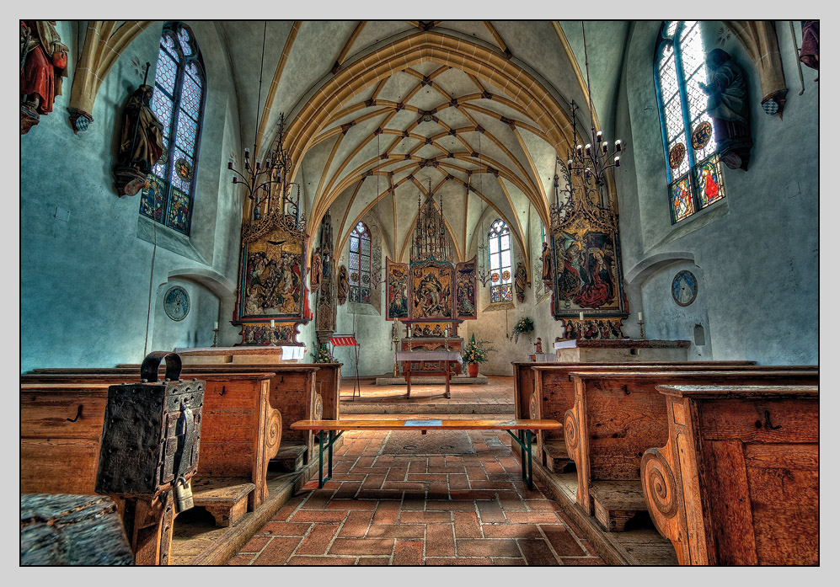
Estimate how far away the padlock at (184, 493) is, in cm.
142.5
